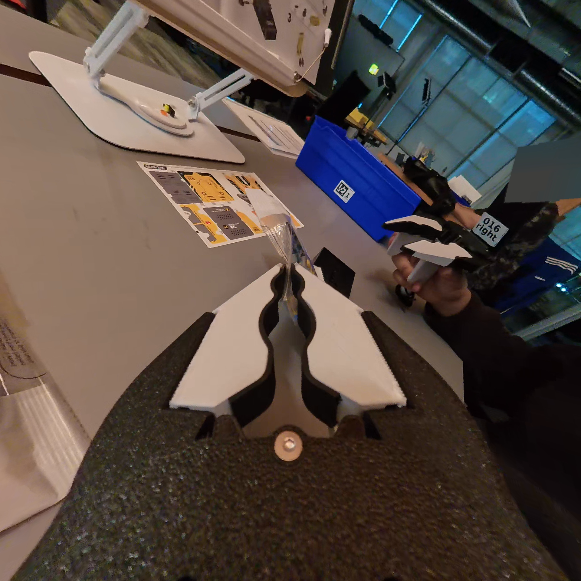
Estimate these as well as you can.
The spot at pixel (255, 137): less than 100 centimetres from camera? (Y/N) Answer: Y
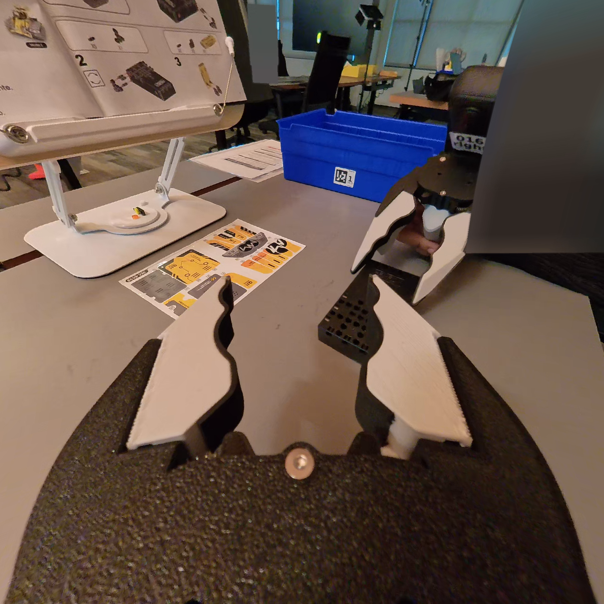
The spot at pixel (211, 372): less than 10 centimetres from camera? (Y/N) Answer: Y
